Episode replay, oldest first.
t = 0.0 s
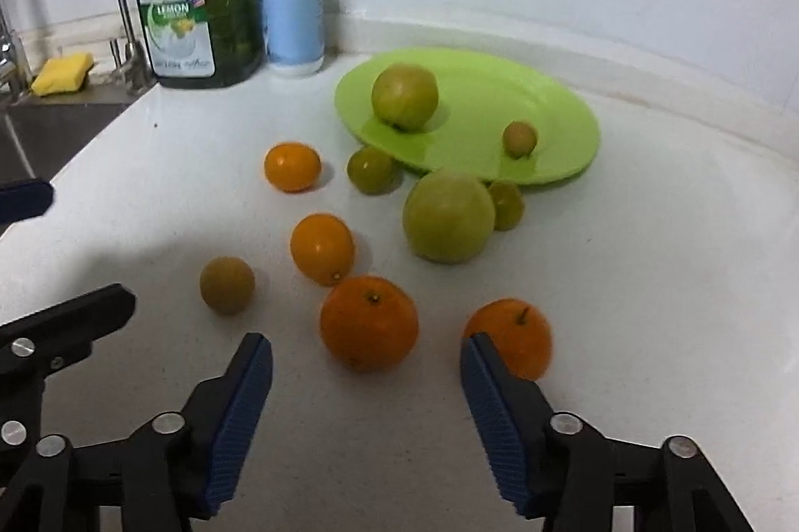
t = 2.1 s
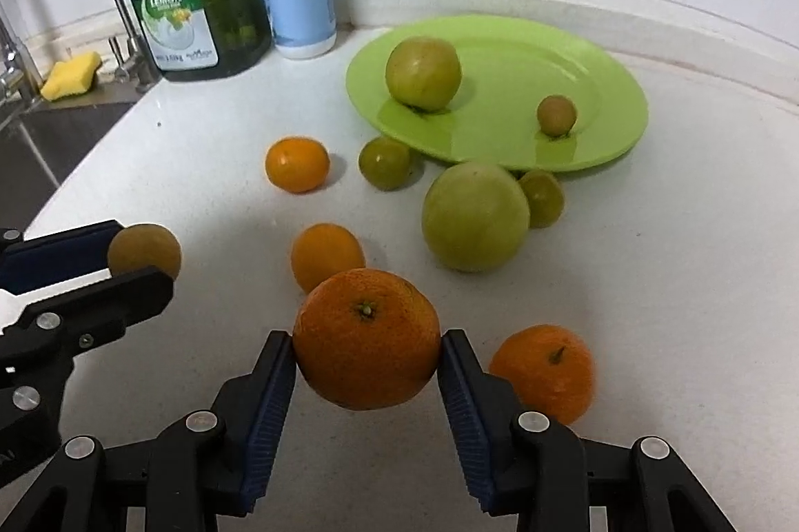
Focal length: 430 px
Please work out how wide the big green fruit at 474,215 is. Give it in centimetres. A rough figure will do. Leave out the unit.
5
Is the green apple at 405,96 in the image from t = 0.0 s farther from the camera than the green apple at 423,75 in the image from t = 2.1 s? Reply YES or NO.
YES
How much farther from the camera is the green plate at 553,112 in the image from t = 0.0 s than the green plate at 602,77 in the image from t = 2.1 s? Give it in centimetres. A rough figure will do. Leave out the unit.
6
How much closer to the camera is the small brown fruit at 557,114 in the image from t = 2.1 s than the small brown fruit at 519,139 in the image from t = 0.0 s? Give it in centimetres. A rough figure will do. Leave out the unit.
5
